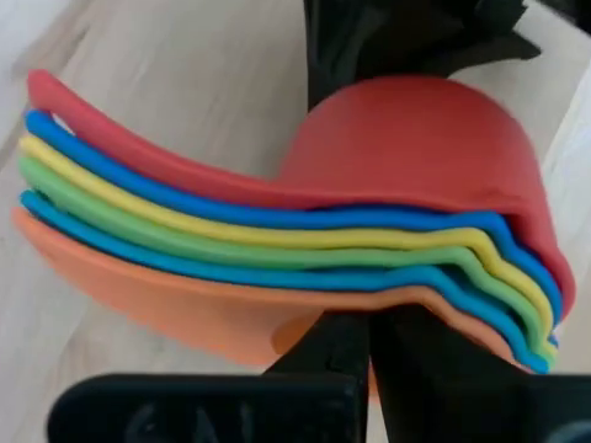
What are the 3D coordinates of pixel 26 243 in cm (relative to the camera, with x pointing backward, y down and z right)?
(-14.4, 0.7, -9.2)

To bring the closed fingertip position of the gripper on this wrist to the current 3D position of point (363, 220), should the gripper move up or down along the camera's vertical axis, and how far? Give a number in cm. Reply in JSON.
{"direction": "up", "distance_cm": 1.9}

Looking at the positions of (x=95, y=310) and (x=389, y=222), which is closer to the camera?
(x=389, y=222)

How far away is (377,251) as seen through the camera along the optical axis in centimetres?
8.5

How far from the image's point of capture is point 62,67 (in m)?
0.147

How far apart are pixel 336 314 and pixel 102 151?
0.061m

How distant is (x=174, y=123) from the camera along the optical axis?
0.500 feet

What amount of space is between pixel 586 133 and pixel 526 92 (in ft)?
0.127

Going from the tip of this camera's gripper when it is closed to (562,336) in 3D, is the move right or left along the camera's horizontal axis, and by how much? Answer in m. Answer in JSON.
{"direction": "right", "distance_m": 0.107}

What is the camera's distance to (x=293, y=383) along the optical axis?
3.5 centimetres

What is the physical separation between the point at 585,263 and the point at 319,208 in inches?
6.56

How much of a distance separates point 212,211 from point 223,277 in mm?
14

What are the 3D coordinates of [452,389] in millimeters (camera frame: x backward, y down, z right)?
(-50, 22, 20)

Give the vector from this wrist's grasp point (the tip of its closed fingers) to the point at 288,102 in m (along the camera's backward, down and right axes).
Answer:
(-0.051, -0.066, -0.021)

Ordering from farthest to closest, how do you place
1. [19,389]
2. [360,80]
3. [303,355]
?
[19,389] → [360,80] → [303,355]

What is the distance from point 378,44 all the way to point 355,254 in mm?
61

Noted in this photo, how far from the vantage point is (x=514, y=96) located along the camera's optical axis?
177 mm

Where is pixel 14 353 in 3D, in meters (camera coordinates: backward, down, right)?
(-0.142, 0.045, -0.096)

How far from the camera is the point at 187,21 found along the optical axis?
0.505 ft

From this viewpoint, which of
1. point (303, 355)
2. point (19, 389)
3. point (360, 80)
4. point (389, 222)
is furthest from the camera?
point (19, 389)

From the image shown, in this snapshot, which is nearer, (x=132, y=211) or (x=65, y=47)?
(x=132, y=211)

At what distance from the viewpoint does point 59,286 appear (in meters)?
0.145

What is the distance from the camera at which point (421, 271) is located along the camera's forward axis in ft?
0.277

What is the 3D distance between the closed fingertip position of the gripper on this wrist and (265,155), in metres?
0.074

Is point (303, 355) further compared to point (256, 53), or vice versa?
point (256, 53)

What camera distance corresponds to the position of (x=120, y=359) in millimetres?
148
